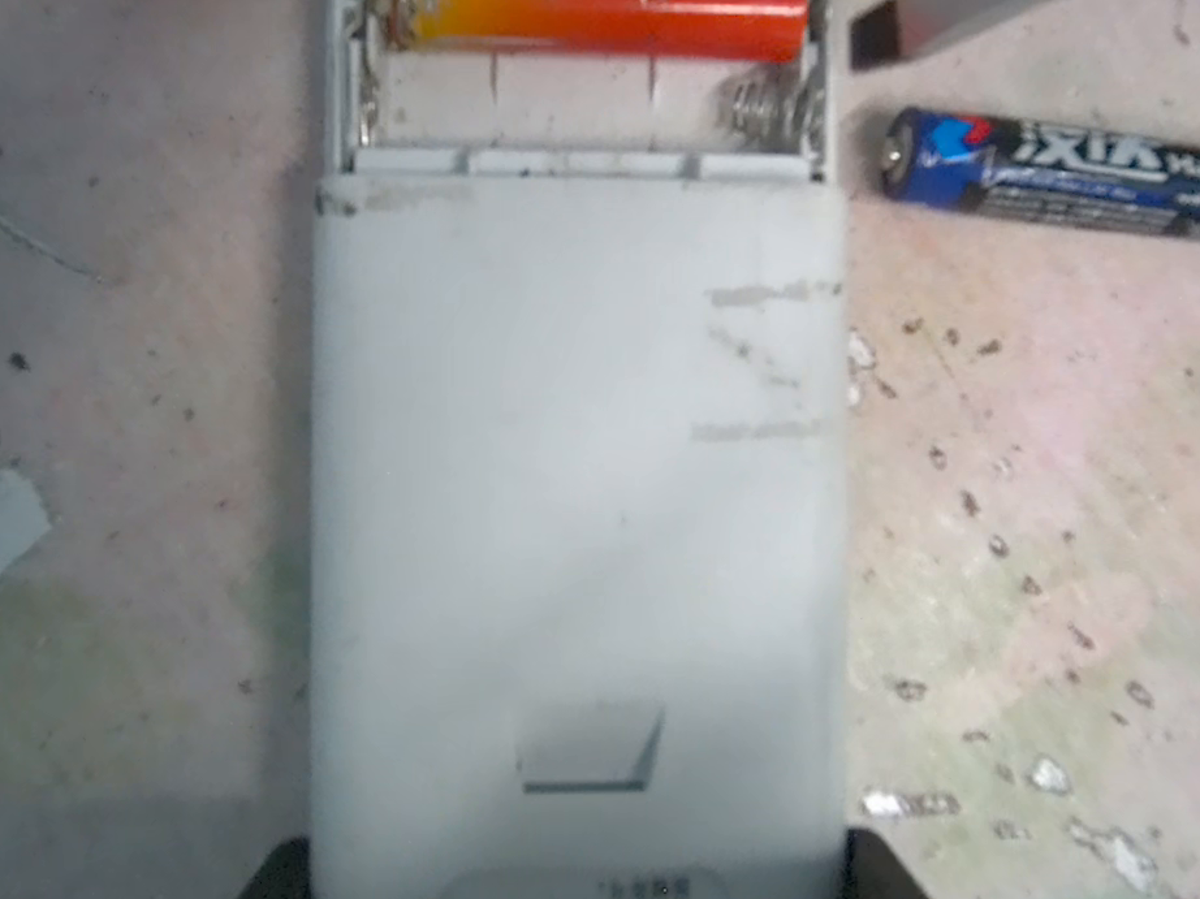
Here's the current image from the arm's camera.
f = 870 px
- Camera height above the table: 0.101 metres
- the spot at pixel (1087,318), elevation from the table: 0.000 metres
